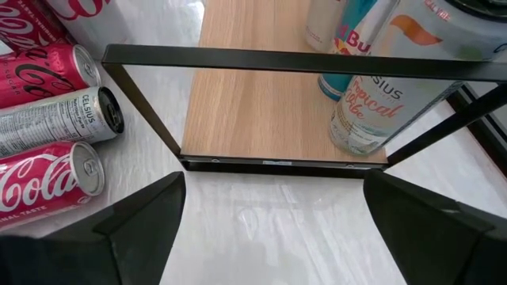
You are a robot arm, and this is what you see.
delta to the silver can at [92, 19] (gripper frame): Left by 7.4 inches, up by 3.4 inches and forward by 8.6 inches
end effector lateral offset to the red-and-white can at [51, 176]: Left by 7.0 inches
the red-and-white can at [51, 176] distance from lens: 8.4 inches
